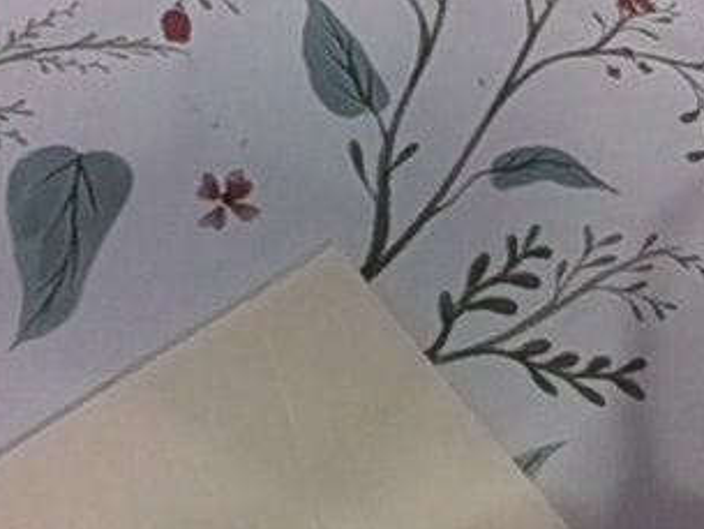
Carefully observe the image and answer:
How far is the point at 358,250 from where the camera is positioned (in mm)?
127

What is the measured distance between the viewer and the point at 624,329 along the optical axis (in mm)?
134

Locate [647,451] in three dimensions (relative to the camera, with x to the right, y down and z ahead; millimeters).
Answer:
(49, 32, 124)

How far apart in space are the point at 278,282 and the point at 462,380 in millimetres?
32

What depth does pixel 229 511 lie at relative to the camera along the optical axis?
102mm

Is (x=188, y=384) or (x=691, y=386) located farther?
(x=691, y=386)

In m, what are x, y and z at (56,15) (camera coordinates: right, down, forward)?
(-0.054, -0.044, 0.132)

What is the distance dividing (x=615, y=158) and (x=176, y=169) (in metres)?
0.09

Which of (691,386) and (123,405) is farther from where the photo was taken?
(691,386)

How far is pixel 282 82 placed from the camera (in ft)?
0.45

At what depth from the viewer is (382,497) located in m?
0.11

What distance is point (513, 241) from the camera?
0.14m

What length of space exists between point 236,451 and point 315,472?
0.037ft

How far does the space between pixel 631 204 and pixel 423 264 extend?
50 millimetres

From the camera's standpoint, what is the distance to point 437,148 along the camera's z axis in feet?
0.46

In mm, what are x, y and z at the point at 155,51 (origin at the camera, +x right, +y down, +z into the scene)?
(-35, -37, 134)

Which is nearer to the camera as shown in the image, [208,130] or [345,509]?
[345,509]

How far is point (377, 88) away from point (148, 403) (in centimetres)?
7.2

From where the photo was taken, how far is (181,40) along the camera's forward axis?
137 mm

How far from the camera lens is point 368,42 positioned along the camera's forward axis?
149 mm
